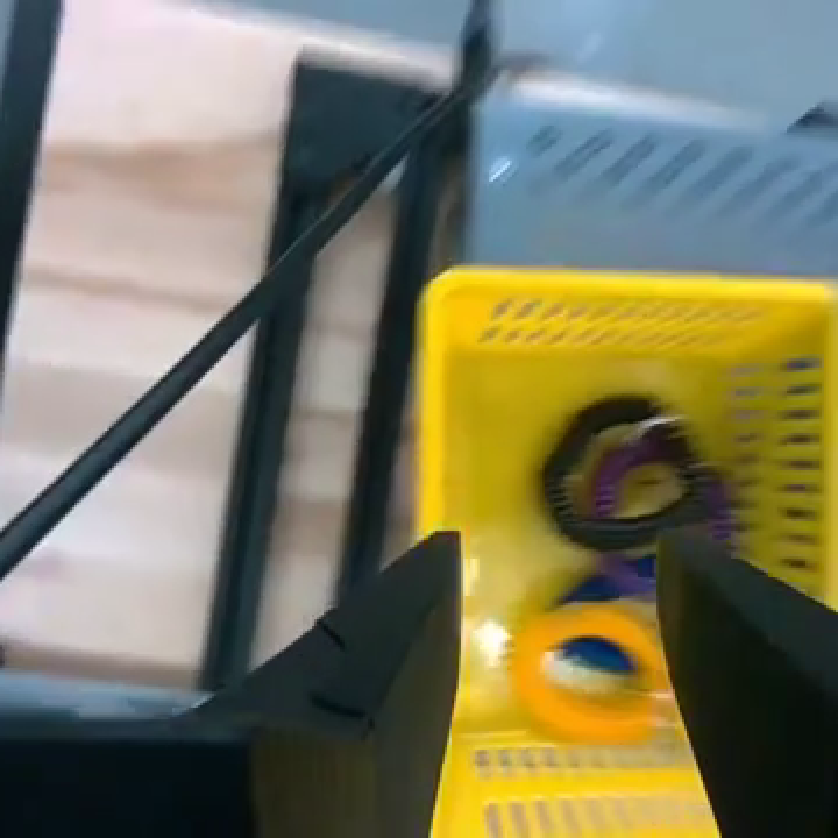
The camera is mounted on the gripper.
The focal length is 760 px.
Input: If the camera stays put, does the yellow bin at (548, 338) need to go right or left to end up horizontally centred?
Output: left
Input: Would moving the gripper ahead by 7.3 centimeters leave its fingertips short of the yellow bin at (548, 338)? Reply YES or NO.
Output: YES
